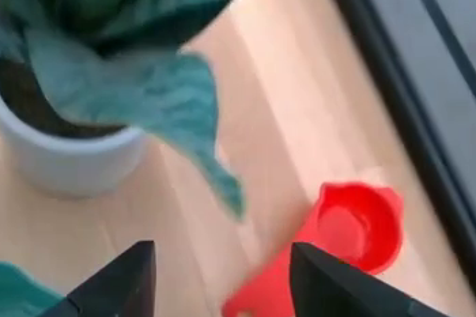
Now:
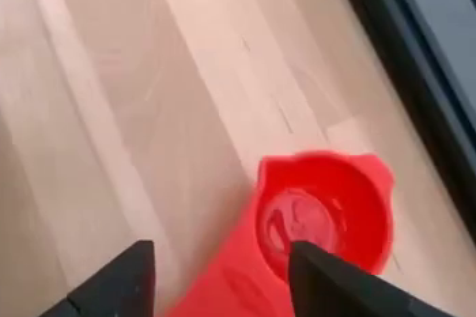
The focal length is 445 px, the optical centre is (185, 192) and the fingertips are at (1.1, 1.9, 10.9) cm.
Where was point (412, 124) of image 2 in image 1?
[417, 176]
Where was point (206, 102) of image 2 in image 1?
[282, 148]
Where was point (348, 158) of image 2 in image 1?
[376, 189]
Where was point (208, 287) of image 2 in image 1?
[280, 264]
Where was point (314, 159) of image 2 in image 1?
[354, 187]
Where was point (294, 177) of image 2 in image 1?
[341, 197]
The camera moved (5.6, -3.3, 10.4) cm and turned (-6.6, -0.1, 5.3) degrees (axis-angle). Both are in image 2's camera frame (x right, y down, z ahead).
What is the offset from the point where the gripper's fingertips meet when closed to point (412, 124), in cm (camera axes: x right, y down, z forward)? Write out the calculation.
Match in image 1: (417, 176)
Lens distortion: small
Without the rotation = (417, 176) rotated by (6.6, 0.1, -5.3) degrees = (416, 102)
Shift in y = 102 - 124 = -22 px
Pixels from centre = 102 - 192 = -90 px
Depth = (focal length * move down - pixels from centre * move ahead) / shift = (445 * (-3.3) - (-90) * 10.4) / (-22) = (-1468.5 - (-936)) / (-22) = -532.5 / (-22) = 24.2 cm
Right of the camera = (x - centre x) * depth / focal length = (412 - 185) * 24.2 / 445 = 12.3 cm
Down from the camera = (y - centre y) * depth / focal length = (124 - 192) * 24.2 / 445 = -3.7 cm
From the fingertips = (right, down, depth) - fingertips = (12.3, -3.7, 24.2) - (1.1, 1.9, 10.9) = (11.2, -5.6, 13.3) cm
Between the fingers? no
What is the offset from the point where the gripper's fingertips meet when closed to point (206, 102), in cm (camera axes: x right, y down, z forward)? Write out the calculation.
Match in image 1: (282, 148)
Lens distortion: small
Without the rotation = (282, 148) rotated by (6.6, 0.1, -5.3) degrees = (278, 86)
Shift in x = 278 - 206 = 72 px
Pixels from centre = 278 - 185 = 93 px
Depth = (focal length * move right - pixels from centre * move ahead) / shift = (445 * 5.6 - 93 * 10.4) / 72 = (2492 - 967.2) / 72 = 1524.8 / 72 = 21.2 cm
Right of the camera = (x - centre x) * depth / focal length = (206 - 185) * 21.2 / 445 = 1.0 cm
Down from the camera = (y - centre y) * depth / focal length = (102 - 192) * 21.2 / 445 = -4.3 cm
From the fingertips = (right, down, depth) - fingertips = (1.0, -4.3, 21.2) - (1.1, 1.9, 10.9) = (-0.1, -6.2, 10.3) cm
Between the fingers? no
